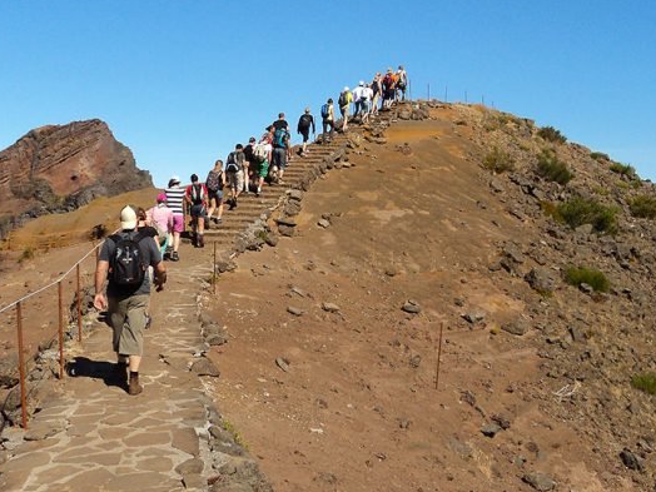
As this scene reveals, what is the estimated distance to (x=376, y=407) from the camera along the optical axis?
1157 cm

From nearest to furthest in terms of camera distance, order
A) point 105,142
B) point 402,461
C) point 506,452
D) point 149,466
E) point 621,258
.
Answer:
point 149,466, point 402,461, point 506,452, point 621,258, point 105,142

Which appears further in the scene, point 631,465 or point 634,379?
point 634,379

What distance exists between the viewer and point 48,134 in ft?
164

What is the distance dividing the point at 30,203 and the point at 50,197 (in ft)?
4.34

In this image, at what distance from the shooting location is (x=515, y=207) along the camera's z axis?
78.5ft

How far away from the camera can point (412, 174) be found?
24.5 meters

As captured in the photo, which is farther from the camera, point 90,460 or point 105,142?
point 105,142

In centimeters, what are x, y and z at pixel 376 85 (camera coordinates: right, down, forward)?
(234, -774, 3155)

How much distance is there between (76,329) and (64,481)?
568 centimetres

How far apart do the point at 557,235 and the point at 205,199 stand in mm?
11800

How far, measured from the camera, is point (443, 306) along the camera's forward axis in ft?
55.5

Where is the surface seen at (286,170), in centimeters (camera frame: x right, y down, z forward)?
(-154, -281, 2476)

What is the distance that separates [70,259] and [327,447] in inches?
699

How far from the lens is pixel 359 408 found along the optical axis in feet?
37.1

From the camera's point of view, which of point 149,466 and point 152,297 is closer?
point 149,466

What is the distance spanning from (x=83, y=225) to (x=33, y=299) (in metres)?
18.8

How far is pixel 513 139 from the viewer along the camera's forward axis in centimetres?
3139

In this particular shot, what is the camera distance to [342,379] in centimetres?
1215

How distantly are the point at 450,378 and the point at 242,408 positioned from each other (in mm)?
5609

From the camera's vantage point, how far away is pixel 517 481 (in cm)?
1083

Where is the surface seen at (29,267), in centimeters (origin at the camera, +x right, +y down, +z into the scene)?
(-1108, 76, 2557)

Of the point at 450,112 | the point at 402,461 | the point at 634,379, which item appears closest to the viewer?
the point at 402,461
